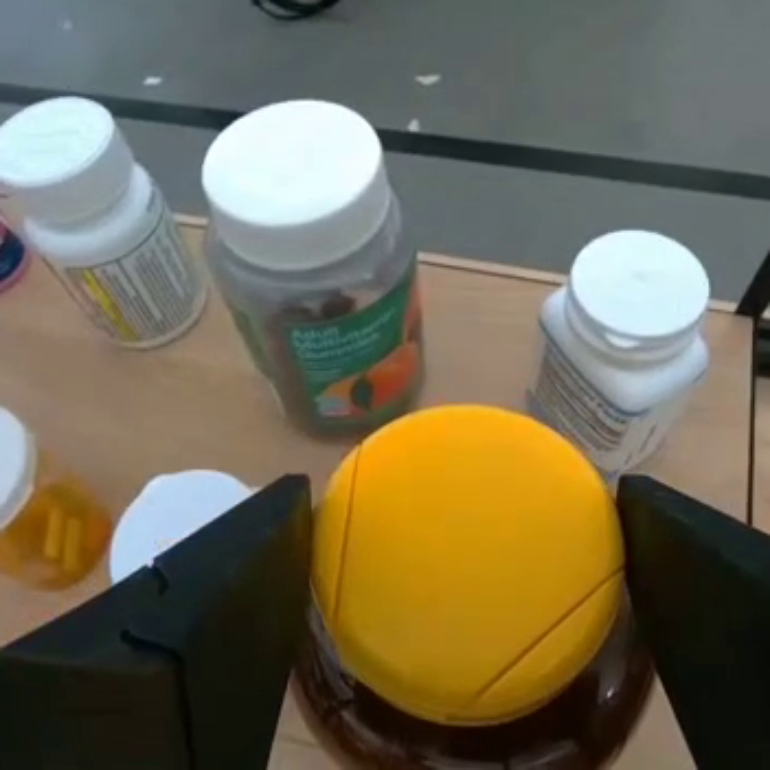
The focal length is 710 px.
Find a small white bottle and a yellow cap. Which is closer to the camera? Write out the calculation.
Small white bottle: at (621, 371), depth ≈ 20.9 cm
Yellow cap: at (466, 525), depth ≈ 9.6 cm
Compare the depths: 9.6 < 20.9
Answer: yellow cap
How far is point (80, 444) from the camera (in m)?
0.287
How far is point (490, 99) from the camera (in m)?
1.695
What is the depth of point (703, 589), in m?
0.081
